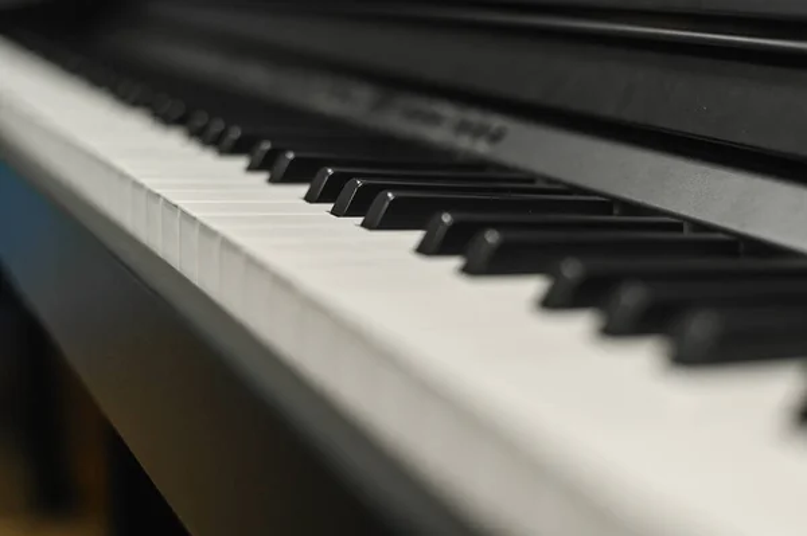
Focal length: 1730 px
Prompt: Give me the depth of pixel (756,227). Use millimetres. Leave out the unit.
Response: 516

Prompt: Give me the depth of the black piano key at pixel (581,243). Use millimetres. Leave out the unit.
Response: 484

Prompt: Give me the depth of pixel (682,421). Use millimetres. Leave out the unit.
Response: 352

Prompt: Give me the depth of pixel (771,24). Use millimetres. Leave out the unit.
Response: 553

